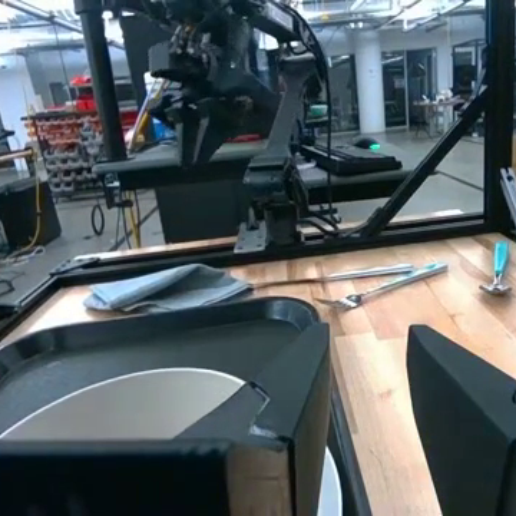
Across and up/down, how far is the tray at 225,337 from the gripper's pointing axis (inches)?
4.9 in to the left / 7.8 in down
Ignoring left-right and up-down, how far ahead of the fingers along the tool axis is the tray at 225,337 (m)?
0.359 m
